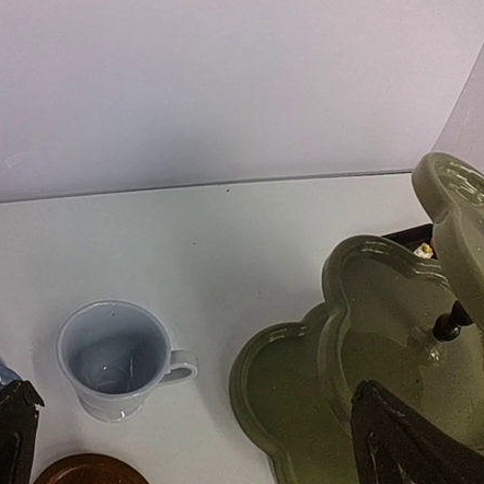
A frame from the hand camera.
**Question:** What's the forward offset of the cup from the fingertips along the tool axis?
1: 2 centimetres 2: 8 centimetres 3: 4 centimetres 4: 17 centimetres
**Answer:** 4

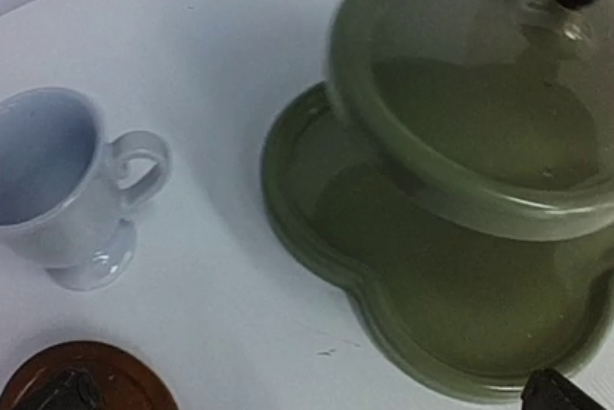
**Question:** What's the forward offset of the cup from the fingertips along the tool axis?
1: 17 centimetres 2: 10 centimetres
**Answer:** 1

